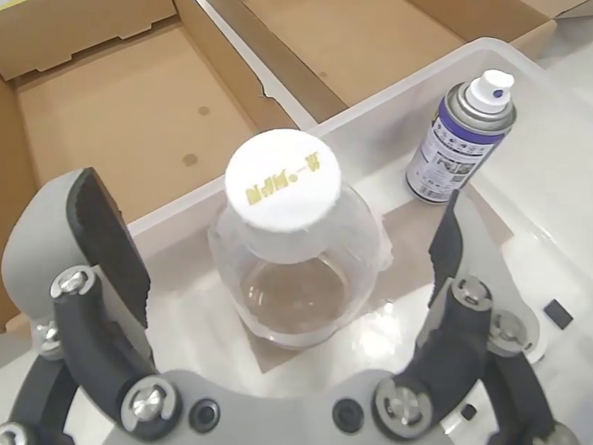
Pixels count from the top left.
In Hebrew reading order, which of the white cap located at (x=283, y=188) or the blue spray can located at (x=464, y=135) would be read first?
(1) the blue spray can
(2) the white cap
(1) the blue spray can
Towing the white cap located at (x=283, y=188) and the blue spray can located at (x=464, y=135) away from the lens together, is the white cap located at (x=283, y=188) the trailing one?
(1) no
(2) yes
(2) yes
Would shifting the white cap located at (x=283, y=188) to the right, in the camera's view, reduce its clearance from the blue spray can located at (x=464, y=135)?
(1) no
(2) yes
(2) yes
